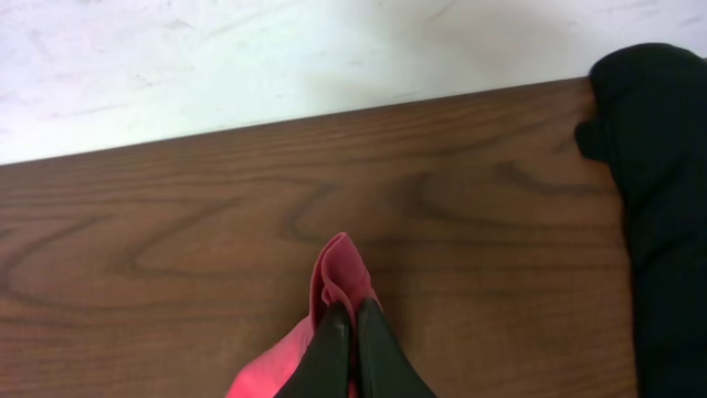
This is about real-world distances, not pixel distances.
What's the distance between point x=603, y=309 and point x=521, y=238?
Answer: 64 millimeters
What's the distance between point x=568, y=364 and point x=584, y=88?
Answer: 204 millimeters
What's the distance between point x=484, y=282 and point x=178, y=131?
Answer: 270 millimeters
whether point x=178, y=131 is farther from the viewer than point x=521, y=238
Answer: yes
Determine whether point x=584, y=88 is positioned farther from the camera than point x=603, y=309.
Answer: yes
